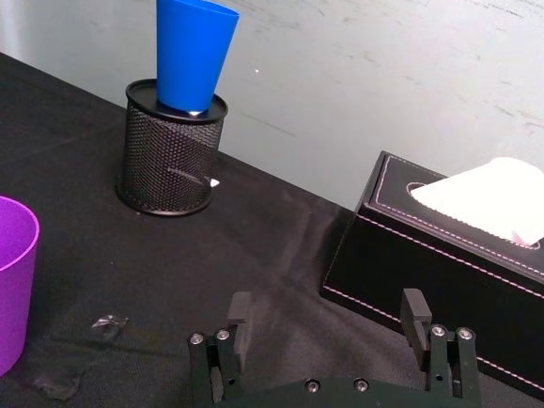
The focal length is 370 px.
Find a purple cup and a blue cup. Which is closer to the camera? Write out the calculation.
Purple cup: at (20, 227), depth ≈ 18.2 cm
Blue cup: at (194, 27), depth ≈ 26.2 cm
Comparison: 18.2 < 26.2
Closer to the camera: purple cup
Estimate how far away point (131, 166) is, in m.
0.31
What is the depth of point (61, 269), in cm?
24.9
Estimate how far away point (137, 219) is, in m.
0.32
